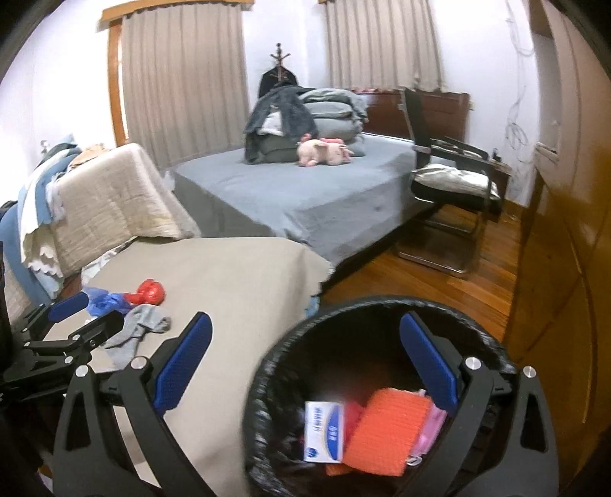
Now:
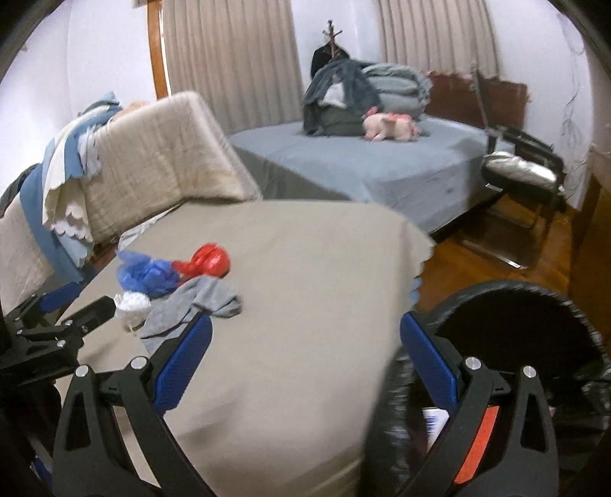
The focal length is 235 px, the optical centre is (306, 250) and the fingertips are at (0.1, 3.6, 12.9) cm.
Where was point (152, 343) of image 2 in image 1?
[113, 351]
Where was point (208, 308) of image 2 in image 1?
[148, 327]
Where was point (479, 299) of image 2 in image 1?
[344, 315]
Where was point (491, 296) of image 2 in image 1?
[357, 312]
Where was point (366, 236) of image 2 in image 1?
[265, 265]
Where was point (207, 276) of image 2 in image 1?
[148, 304]
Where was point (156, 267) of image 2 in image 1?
[112, 298]
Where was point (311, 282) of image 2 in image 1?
[218, 305]
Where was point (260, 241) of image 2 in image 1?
[186, 275]
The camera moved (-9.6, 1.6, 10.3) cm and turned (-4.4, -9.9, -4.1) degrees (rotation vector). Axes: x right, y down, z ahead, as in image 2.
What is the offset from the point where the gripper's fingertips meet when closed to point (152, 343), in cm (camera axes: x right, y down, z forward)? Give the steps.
Match in image 1: (113, 351)
Lens distortion: too large to triangulate
Depth by eye ≈ 19.9 cm
Right of the camera ≈ -16.7 cm
Down from the camera ≈ 10.0 cm
From the fingertips = (right, down, depth) - fingertips = (-16.7, 10.0, 19.9) - (0.1, 3.6, 12.9) = (-16.8, 6.4, 7.0) cm
Between the fingers? no
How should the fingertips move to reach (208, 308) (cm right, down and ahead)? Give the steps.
Match in image 1: (148, 327)
Lens distortion: too large to triangulate
Depth by eye ≈ 26.0 cm
Right of the camera ≈ -11.9 cm
Down from the camera ≈ 7.0 cm
From the fingertips = (right, down, depth) - fingertips = (-11.9, 7.0, 26.0) - (0.1, 3.6, 12.9) = (-12.0, 3.4, 13.1) cm
Between the fingers? no
